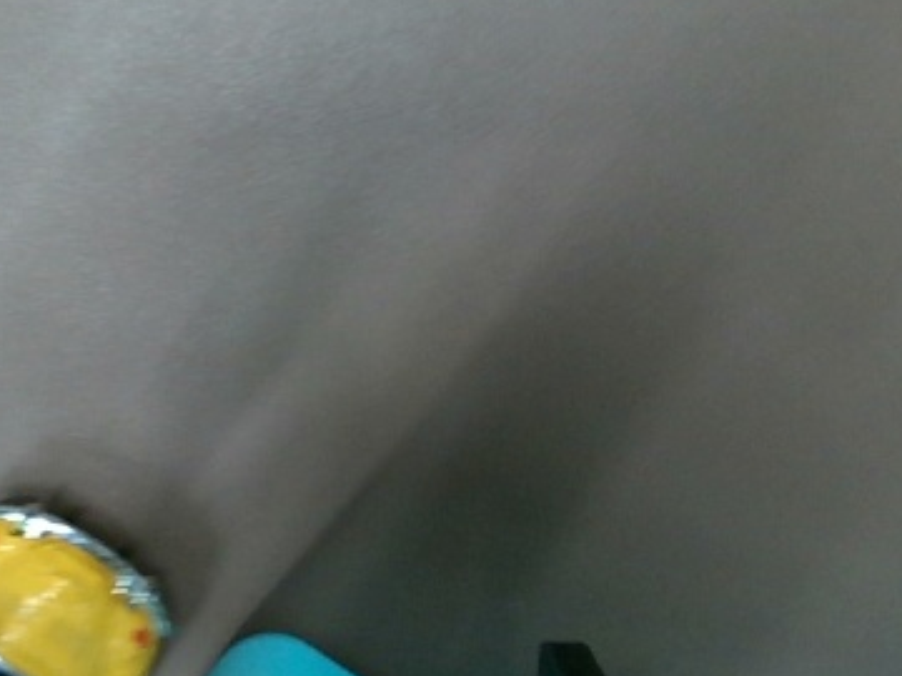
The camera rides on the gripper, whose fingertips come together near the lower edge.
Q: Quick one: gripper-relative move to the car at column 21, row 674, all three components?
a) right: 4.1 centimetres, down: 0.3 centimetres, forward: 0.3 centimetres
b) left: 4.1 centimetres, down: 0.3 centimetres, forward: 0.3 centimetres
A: b) left: 4.1 centimetres, down: 0.3 centimetres, forward: 0.3 centimetres
